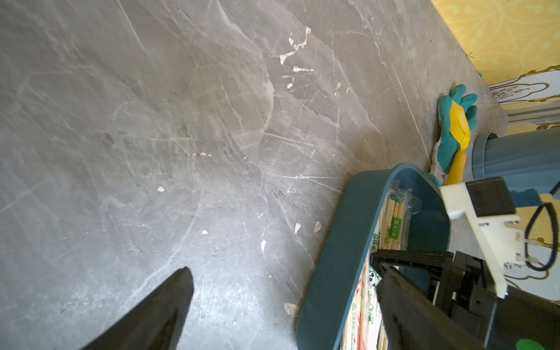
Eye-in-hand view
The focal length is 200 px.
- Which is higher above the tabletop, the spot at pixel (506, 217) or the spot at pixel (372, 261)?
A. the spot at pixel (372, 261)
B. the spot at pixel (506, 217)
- B
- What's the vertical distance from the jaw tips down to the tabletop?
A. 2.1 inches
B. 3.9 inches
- B
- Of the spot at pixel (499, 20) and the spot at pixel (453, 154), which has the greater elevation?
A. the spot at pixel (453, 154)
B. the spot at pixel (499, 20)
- B
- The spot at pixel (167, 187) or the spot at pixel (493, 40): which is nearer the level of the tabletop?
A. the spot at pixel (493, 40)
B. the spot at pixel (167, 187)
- B
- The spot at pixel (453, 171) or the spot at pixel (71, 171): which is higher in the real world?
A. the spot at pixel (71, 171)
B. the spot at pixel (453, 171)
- B
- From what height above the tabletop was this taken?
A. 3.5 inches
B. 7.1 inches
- B
